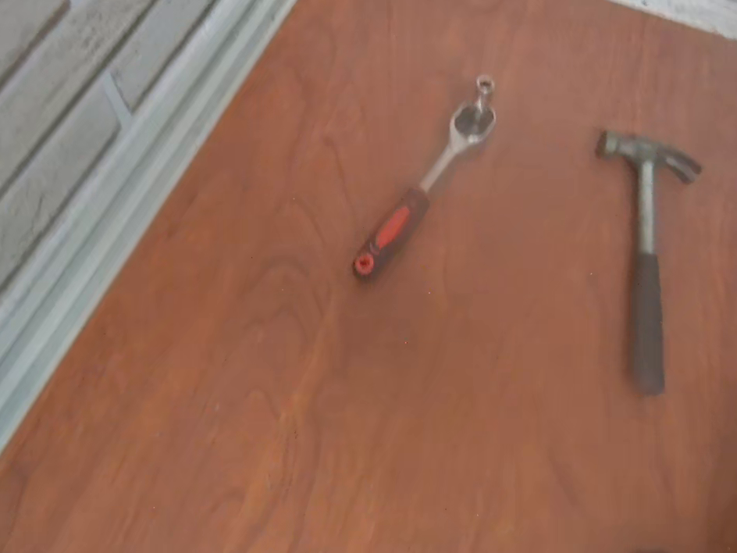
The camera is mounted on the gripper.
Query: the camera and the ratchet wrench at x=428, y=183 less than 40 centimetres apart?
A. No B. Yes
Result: B
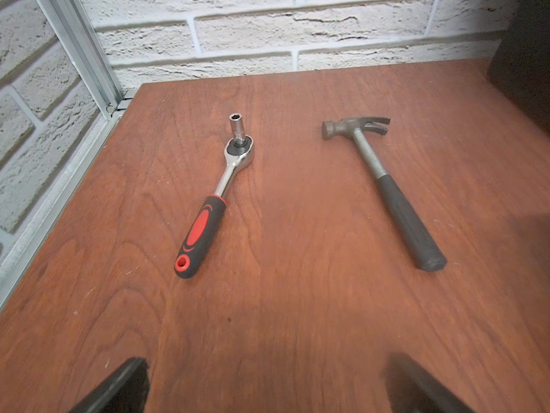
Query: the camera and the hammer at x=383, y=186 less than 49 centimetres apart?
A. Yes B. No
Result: A
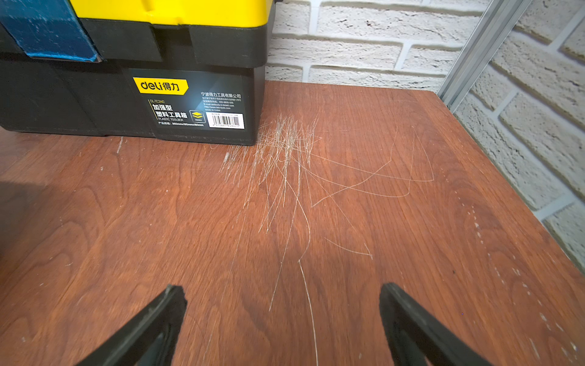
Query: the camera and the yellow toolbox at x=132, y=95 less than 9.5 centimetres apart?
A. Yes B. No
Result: B
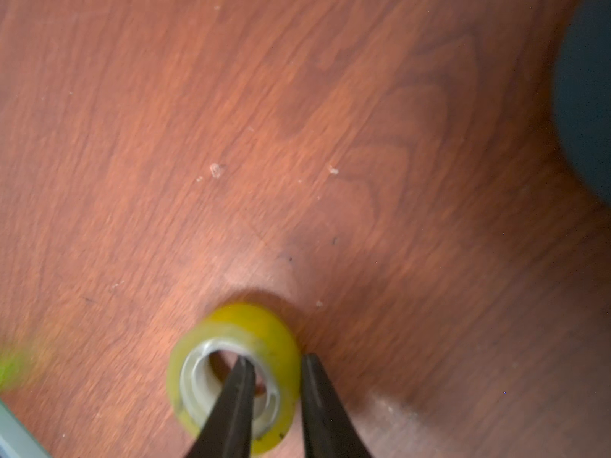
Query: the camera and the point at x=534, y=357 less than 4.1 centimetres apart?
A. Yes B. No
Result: B
